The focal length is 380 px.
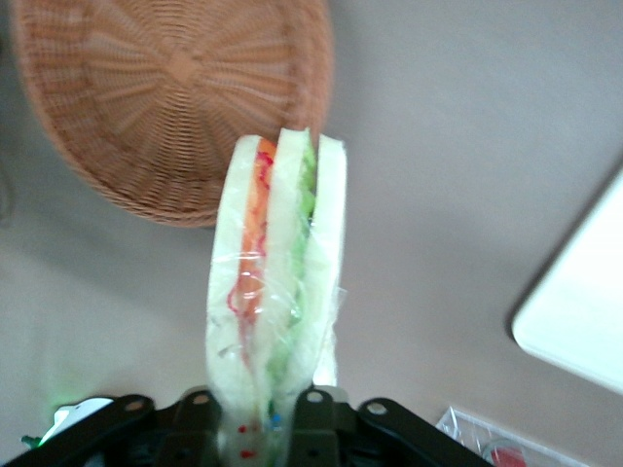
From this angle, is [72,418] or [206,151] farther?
[72,418]

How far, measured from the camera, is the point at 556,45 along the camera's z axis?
325mm

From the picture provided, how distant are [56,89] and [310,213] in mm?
361

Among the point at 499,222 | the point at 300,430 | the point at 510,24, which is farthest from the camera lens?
the point at 499,222

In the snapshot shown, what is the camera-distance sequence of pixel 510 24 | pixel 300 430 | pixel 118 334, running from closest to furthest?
1. pixel 300 430
2. pixel 510 24
3. pixel 118 334

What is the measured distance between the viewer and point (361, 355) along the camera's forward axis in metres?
0.469

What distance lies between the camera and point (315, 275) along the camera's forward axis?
12.9 cm

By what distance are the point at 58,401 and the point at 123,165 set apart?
42.9cm

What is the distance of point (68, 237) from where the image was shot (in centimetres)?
47.7

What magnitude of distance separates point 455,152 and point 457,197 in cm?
4.6

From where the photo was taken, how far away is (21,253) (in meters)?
0.498

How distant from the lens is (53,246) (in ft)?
1.594

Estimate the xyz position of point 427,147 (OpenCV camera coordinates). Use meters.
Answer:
(0.112, -0.090, 0.371)

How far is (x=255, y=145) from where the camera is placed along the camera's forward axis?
156 mm

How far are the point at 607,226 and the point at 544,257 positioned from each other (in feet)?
0.202

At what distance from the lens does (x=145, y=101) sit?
38.5cm

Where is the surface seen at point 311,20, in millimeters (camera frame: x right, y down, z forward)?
(-2, -179, 308)

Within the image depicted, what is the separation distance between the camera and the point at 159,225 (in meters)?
0.450

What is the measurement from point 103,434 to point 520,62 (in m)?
0.395

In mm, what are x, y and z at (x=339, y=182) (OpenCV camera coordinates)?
(10, -22, 147)

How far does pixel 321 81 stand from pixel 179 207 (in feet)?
0.625

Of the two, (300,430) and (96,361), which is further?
(96,361)

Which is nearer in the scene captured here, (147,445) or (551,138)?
(147,445)
